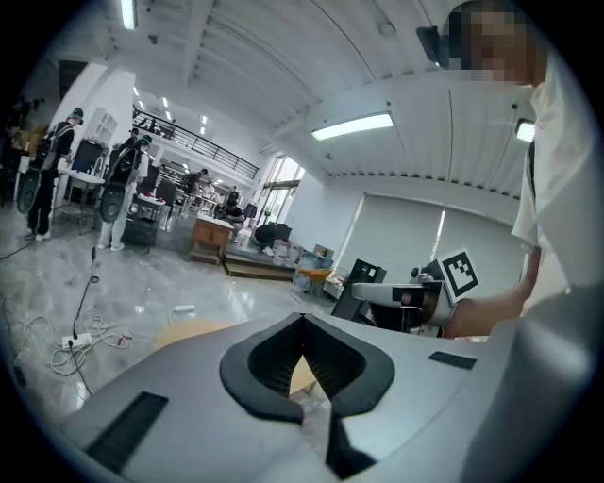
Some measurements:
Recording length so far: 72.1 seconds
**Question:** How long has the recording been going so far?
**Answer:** 72.1 seconds

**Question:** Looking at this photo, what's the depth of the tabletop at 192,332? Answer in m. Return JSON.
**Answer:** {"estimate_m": 0.5}

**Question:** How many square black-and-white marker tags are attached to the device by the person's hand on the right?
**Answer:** One

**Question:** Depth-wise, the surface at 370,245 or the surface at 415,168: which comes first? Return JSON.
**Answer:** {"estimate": "surface at 415,168"}

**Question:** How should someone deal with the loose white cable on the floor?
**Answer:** Coil it up neatly and move it out of the walkway so nobody trips on it.

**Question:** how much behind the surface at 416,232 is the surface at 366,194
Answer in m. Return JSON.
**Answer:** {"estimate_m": 0.9}

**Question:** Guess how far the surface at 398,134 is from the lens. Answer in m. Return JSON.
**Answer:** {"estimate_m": 1.5}

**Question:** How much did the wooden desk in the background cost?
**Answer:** I can't tell its price from a photo.

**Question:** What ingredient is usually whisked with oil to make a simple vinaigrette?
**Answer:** Vinegar

